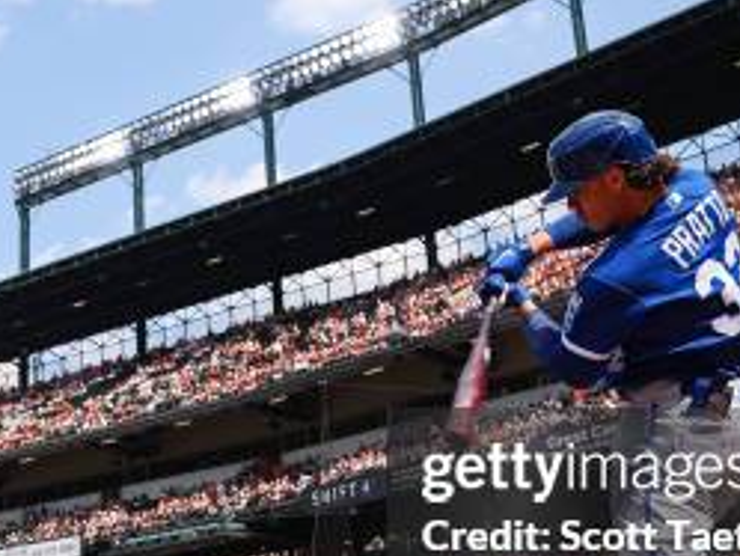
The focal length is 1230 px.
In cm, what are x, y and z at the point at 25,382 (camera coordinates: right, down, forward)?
(-1187, 359, 4114)

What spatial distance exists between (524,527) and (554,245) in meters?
19.6

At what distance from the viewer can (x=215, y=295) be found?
37722 millimetres

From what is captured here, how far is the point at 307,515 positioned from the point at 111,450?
9844mm

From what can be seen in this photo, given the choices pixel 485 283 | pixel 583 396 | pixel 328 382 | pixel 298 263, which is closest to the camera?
pixel 485 283

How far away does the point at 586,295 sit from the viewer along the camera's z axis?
533 cm

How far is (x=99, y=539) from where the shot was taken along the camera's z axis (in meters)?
30.5

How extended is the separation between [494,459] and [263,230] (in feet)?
41.5

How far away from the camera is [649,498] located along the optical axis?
5230mm

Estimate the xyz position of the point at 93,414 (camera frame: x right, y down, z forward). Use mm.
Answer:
(-8176, 4053, 35534)

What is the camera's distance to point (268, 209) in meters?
33.0

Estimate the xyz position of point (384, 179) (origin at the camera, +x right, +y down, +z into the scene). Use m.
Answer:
(0.33, -2.51, 31.78)

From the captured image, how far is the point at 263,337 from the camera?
114 feet

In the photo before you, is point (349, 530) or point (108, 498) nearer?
point (349, 530)

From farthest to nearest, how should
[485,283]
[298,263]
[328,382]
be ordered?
1. [298,263]
2. [328,382]
3. [485,283]

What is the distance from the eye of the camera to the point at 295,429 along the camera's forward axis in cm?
3163

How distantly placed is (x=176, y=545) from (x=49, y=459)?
884 cm

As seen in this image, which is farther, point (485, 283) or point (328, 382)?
point (328, 382)

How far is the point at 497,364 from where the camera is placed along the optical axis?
92.8 ft

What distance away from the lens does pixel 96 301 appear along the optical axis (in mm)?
38531

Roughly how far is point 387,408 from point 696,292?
24943mm

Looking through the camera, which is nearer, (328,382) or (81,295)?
(328,382)

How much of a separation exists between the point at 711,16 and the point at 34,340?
81.7ft
